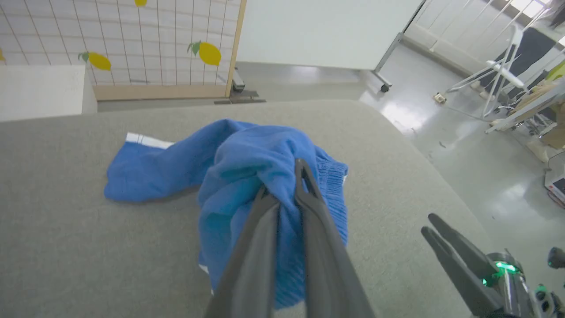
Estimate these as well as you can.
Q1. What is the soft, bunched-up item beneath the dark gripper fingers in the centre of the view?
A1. It is a piece of blue fabric.

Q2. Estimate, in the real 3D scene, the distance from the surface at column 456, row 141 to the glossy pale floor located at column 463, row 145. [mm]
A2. 57 millimetres.

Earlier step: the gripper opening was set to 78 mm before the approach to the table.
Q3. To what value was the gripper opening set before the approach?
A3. The gripper opening was set to 78 mm.

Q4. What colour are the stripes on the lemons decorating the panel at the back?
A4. The lemons have no stripes; they are plain yellow.

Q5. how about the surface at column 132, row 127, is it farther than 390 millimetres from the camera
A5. No.

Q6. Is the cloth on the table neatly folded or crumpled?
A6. Crumpled

